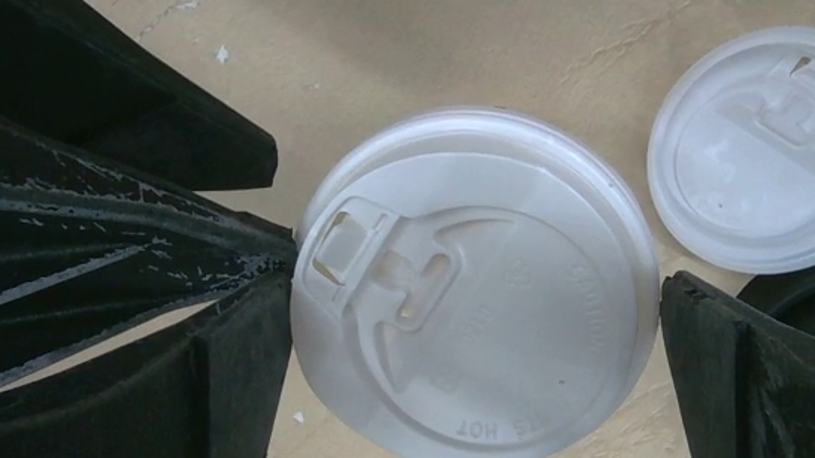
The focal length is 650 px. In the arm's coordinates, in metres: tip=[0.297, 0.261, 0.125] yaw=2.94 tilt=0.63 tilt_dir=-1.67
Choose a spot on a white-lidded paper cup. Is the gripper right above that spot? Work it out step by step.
White-lidded paper cup: pixel (473, 290)
Spot straight below the gripper: (476, 282)
Gap right in the image ≈ 0.000 m
Gap up in the image ≈ 0.000 m
Image right, in the arm's axes = (cos(yaw), sin(yaw)) = (cos(2.94), sin(2.94)) = (-0.980, 0.200)
Image up, in the arm's axes = (-sin(yaw), cos(yaw)) = (-0.200, -0.980)
Move = gap right × image right + gap up × image up = 0.000 × (-0.980, 0.200) + 0.000 × (-0.200, -0.980) = (0.000, 0.000) m
New position = tip + move = (0.297, 0.261) + (0.000, 0.000) = (0.297, 0.261) m
Distance to move = √(0.000² + 0.000²) = 0.000 m
Lined up (within 0.02 m)? 0.000 < 0.02, so yes
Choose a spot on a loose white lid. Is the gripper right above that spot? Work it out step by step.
Loose white lid: pixel (779, 146)
Spot straight below the gripper: (476, 282)
Gap right in the image ≈ 0.106 m
Gap up in the image ≈ 0.015 m
Image right, in the arm's axes = (cos(yaw), sin(yaw)) = (cos(2.94), sin(2.94)) = (-0.980, 0.200)
Image up, in the arm's axes = (-sin(yaw), cos(yaw)) = (-0.200, -0.980)
Move = gap right × image right + gap up × image up = 0.106 × (-0.980, 0.200) + 0.015 × (-0.200, -0.980) = (-0.107, 0.007) m
New position = tip + move = (0.297, 0.261) + (-0.107, 0.007) = (0.190, 0.268) m
Distance to move = √((-0.107)² + 0.007²) = 0.107 m
Lined up (within 0.02 m)? 0.107 ≥ 0.02, so no
